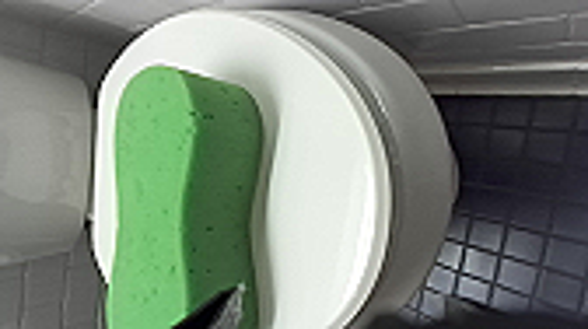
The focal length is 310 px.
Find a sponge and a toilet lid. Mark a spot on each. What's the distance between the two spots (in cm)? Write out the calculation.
Sponge: pixel (190, 131), depth ~ 19.3 cm
Toilet lid: pixel (323, 197), depth ~ 19.9 cm
Gap across the image ~ 9.5 cm
Depth gap = 19.9 - 19.3 = 0.6 cm
Distance = sqrt(gap across the image**2 + depth gap**2) = sqrt(9.5**2 + 0.6**2) = 9.5 cm
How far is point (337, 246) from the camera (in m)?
0.191
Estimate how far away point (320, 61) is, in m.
0.206
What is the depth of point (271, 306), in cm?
22.1
